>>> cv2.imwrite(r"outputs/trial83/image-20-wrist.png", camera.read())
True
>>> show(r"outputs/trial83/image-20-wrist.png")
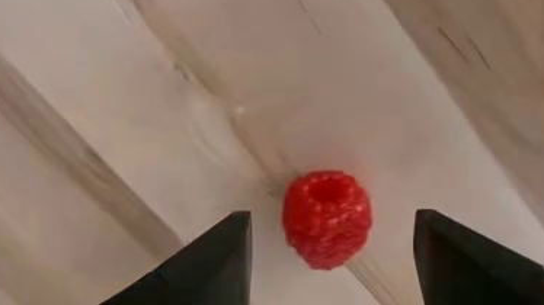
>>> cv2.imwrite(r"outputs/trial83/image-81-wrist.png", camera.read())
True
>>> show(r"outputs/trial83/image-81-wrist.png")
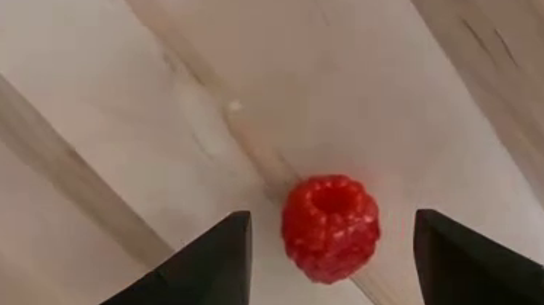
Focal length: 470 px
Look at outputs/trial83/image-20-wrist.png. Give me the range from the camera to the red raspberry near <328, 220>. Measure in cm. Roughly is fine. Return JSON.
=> {"result_cm": 12}
